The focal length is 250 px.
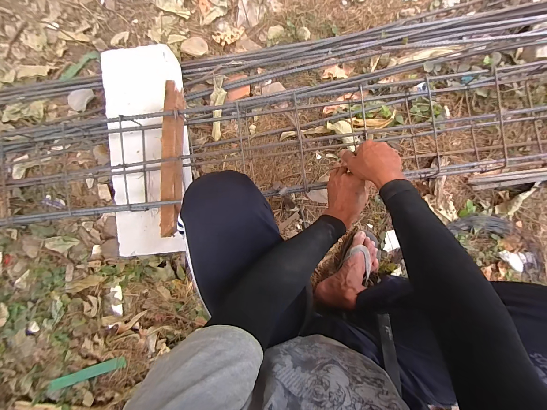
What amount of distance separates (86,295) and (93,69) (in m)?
0.702

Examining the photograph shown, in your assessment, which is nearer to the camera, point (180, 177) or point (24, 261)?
point (180, 177)

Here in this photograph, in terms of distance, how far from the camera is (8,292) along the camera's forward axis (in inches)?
28.63

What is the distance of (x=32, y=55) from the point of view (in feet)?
2.543

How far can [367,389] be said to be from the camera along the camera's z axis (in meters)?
0.321

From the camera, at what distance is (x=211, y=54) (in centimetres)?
77.2

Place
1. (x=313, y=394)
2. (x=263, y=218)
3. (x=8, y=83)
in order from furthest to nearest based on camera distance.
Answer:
1. (x=8, y=83)
2. (x=263, y=218)
3. (x=313, y=394)

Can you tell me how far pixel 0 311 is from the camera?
725 mm

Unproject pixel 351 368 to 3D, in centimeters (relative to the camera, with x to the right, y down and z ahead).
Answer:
(11.5, 24.0, 36.1)

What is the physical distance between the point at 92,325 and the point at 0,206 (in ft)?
1.429

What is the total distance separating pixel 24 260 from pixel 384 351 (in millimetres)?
1023

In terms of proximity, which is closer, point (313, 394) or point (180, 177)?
point (313, 394)

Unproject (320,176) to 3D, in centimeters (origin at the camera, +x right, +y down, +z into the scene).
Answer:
(14.4, -8.8, 74.7)

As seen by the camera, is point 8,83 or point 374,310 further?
point 8,83

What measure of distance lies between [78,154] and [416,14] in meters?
1.119

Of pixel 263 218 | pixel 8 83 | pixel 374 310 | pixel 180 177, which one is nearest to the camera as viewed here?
pixel 263 218

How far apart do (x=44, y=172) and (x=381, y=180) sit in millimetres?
946

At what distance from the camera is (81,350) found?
2.385ft

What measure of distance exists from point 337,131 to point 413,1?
456 millimetres

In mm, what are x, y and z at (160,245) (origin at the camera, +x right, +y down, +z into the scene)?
(-314, 114, 685)

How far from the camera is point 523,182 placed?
67.8cm

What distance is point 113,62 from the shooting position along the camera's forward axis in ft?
2.146

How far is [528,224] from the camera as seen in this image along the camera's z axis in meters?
0.689
